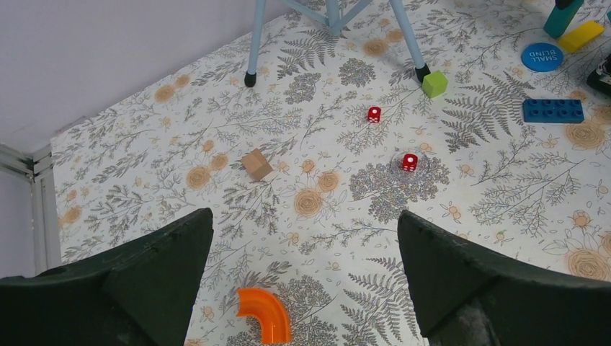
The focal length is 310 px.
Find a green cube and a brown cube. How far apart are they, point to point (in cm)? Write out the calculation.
Green cube: at (436, 81), depth ≈ 43.8 cm
Brown cube: at (255, 163), depth ≈ 43.8 cm
Offset across the image ≈ 28.2 cm
Depth offset = 43.8 - 43.8 = 0.0 cm
Total distance = sqrt(offset across the image^2 + depth offset^2) = sqrt(28.2^2 + 0.0^2) = 28.2 cm
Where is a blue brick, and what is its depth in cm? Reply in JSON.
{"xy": [544, 111], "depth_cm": 40.6}
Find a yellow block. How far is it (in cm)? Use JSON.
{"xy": [586, 32], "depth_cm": 43.5}
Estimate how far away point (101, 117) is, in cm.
58.0
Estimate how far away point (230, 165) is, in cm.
48.0
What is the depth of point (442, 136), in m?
0.430
